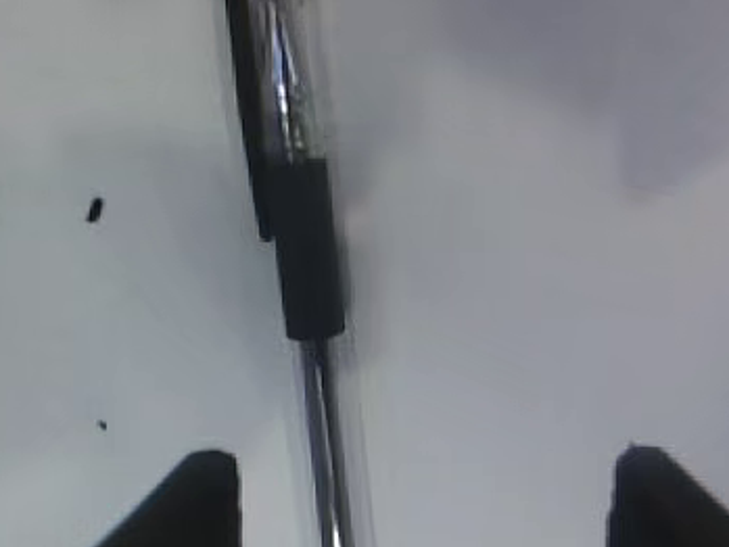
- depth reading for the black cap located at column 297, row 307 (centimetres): 17.1
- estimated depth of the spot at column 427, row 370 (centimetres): 17.8
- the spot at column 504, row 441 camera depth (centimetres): 18.1
